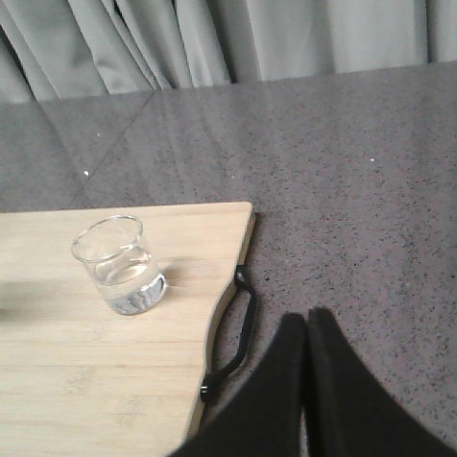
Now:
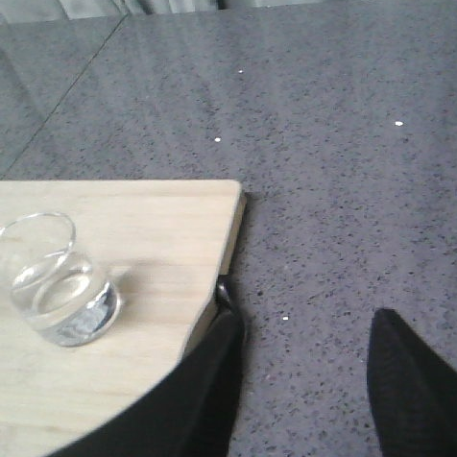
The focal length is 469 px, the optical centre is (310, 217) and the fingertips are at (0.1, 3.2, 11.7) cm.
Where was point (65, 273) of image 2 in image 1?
[128, 263]
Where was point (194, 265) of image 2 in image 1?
[218, 258]
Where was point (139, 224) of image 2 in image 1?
[177, 234]
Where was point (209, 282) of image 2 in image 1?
[230, 269]
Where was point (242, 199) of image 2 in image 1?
[253, 216]
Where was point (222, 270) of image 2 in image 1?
[239, 261]
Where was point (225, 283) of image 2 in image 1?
[241, 272]
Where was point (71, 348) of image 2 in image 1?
[131, 316]
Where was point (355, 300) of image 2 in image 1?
[337, 279]
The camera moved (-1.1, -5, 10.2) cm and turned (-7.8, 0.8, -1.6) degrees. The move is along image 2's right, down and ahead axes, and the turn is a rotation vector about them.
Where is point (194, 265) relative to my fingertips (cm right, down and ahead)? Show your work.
Match in image 1: (218, 258)
Lens distortion: small
Corrected for the turn = (218, 258) rotated by (7.8, -0.8, 1.6) degrees = (211, 191)
Shift in y = 191 - 265 = -74 px
Pixels from centre = 191 - 217 = -26 px
Depth = (focal length * move down - pixels from centre * move ahead) / shift = (469 * (-5) - (-26) * 10.2) / (-74) = (-2345 - (-265.2)) / (-74) = -2079.8 / (-74) = 28.1 cm
Right of the camera = (x - centre x) * depth / focal length = (194 - 310) * 28.1 / 469 = -7.0 cm
Down from the camera = (y - centre y) * depth / focal length = (265 - 217) * 28.1 / 469 = 2.9 cm
From the fingertips = (right, down, depth) - fingertips = (-7.0, 2.9, 28.1) - (0.1, 3.2, 11.7) = (-7.1, -0.3, 16.4) cm
Between the fingers? no
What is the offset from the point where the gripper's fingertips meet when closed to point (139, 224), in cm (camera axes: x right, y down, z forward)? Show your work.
Match in image 1: (177, 234)
Lens distortion: small
Corrected for the turn = (177, 234) rotated by (7.8, -0.8, 1.6) degrees = (170, 166)
Shift in y = 166 - 224 = -58 px
Pixels from centre = 166 - 217 = -51 px
Depth = (focal length * move down - pixels from centre * move ahead) / shift = (469 * (-5) - (-51) * 10.2) / (-58) = (-2345 - (-520.2)) / (-58) = -1824.8 / (-58) = 31.5 cm
Right of the camera = (x - centre x) * depth / focal length = (139 - 310) * 31.5 / 469 = -11.5 cm
Down from the camera = (y - centre y) * depth / focal length = (224 - 217) * 31.5 / 469 = 0.5 cm
From the fingertips = (right, down, depth) - fingertips = (-11.5, 0.5, 31.5) - (0.1, 3.2, 11.7) = (-11.6, -2.7, 19.8) cm
Between the fingers? no
